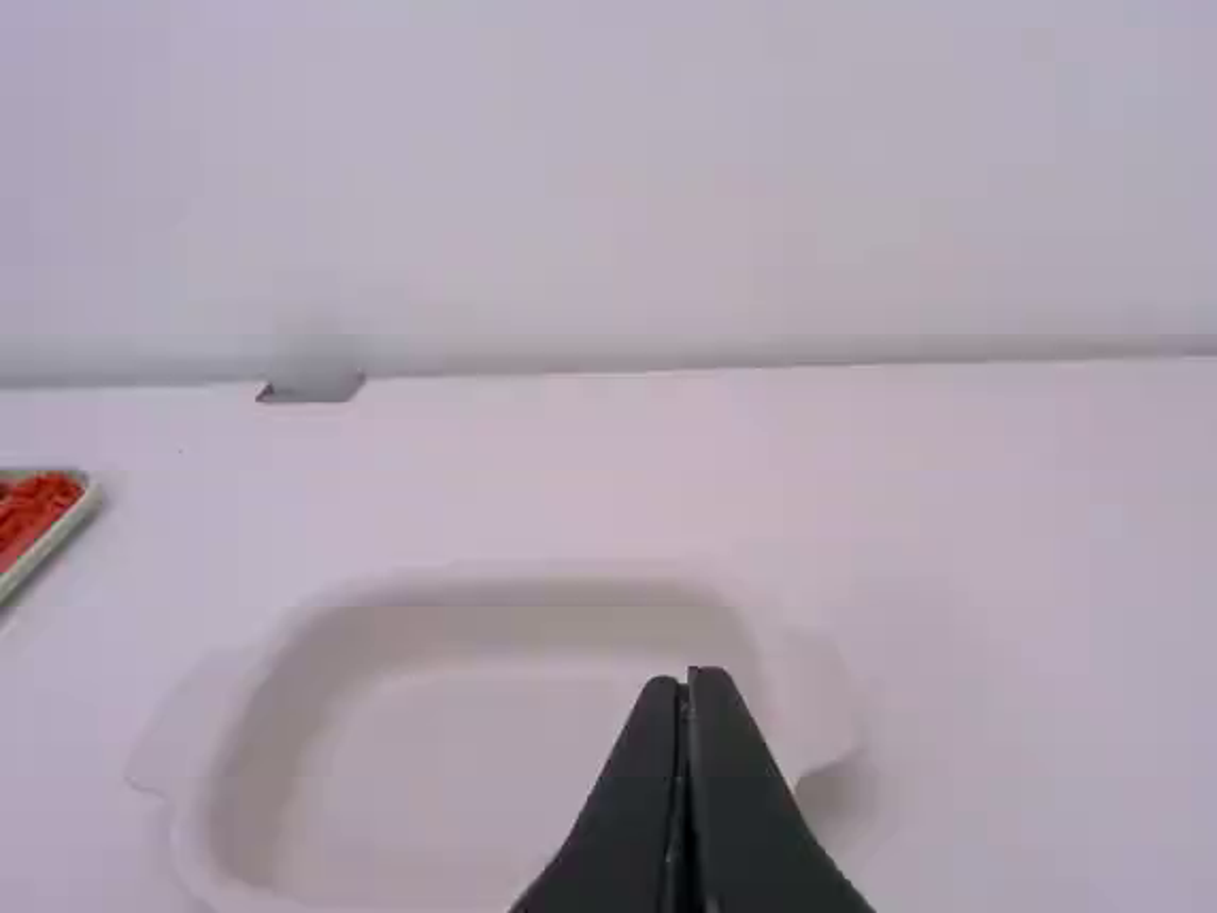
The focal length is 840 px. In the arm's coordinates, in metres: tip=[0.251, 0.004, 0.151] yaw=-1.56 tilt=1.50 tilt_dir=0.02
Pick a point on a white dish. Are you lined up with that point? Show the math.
White dish: pixel (405, 754)
Going straight down, the gripper lands: below the image
Gap right in the image ≈ -0.111 m
Gap up in the image ≈ 0.142 m
Image right, in the arm's axes = (cos(yaw), sin(yaw)) = (cos(-1.56), sin(-1.56)) = (0.011, -1.000)
Image up, in the arm's axes = (-sin(yaw), cos(yaw)) = (1.000, 0.011)
Move = gap right * image right + gap up * image up = -0.111 * (0.011, -1.000) + 0.142 * (1.000, 0.011) = (0.141, 0.113) m
Target = tip + move = (0.251, 0.004) + (0.141, 0.113) = (0.392, 0.117) m
Length of the move = sqrt(0.141^2 + 0.113^2) = 0.181 m
Lined up (within 0.02 m)? 0.181 >= 0.02, so no
